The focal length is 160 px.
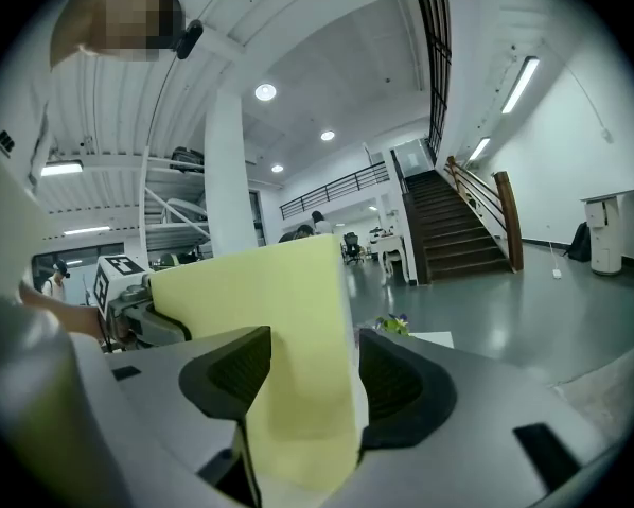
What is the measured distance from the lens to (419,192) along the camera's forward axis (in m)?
3.925

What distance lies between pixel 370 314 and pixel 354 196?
5537 millimetres

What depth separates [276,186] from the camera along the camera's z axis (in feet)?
26.365

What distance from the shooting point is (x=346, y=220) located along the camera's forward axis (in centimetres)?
688.9

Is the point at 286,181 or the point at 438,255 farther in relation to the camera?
the point at 286,181

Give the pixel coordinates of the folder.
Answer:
(282, 334)

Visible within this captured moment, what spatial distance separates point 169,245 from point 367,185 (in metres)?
6.411

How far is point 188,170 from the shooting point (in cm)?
94.1

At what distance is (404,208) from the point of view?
2.033 meters

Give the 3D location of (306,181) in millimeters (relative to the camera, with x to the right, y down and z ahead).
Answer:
(-475, -3442, 7230)

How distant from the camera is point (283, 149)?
5.976m

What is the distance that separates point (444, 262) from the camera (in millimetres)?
2063

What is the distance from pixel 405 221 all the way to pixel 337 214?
5127mm

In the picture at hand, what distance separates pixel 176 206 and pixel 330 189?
6470 mm

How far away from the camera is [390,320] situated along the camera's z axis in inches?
11.98

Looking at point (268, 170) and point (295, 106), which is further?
point (268, 170)

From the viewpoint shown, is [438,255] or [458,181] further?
[458,181]

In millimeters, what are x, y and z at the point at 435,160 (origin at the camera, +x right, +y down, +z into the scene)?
(4081, -3184, 4312)
